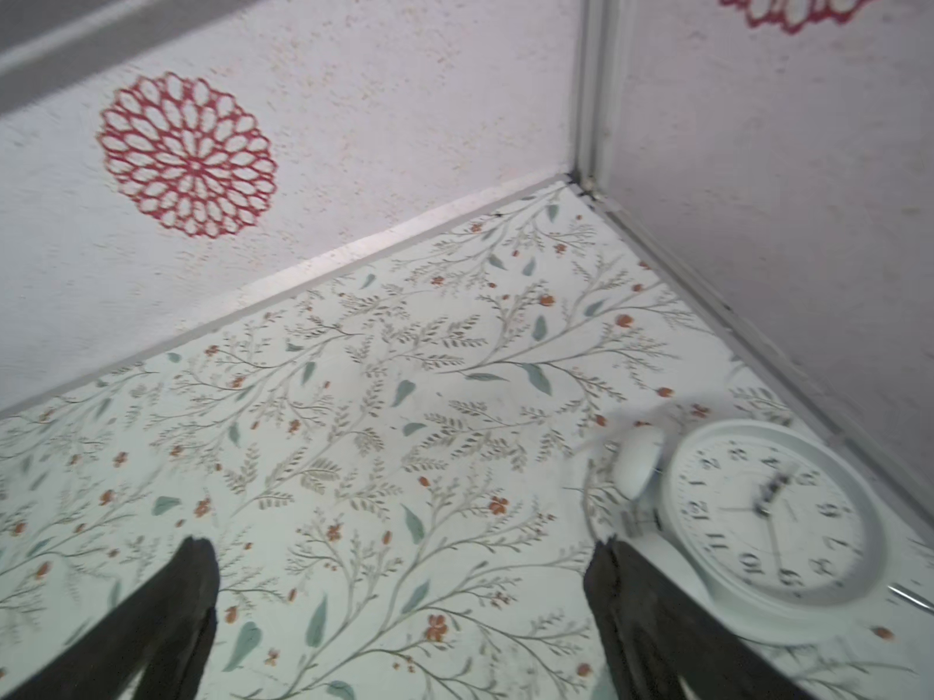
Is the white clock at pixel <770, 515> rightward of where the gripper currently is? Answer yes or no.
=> Yes.
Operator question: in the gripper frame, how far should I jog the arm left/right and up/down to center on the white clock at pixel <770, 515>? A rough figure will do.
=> Right by 21 centimetres; down by 10 centimetres.
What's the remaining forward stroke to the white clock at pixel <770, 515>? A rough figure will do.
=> 9 centimetres.
